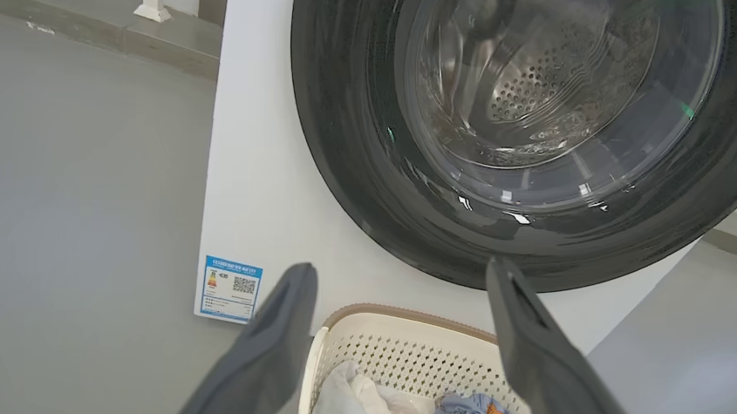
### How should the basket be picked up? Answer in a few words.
By its rim, keeping it level

### Let me know whether the door seen at 346,96 is farther from the camera than 20 centimetres. (yes/no)
yes

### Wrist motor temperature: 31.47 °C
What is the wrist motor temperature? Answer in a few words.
31.47 °C

### Please determine how far apart the door seen at 346,96 and the basket seen at 399,339 are. Reply in plain English.
About 32.8 centimetres apart.

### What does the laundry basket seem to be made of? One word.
Plastic

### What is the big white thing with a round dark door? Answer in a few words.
A front-loading washing machine

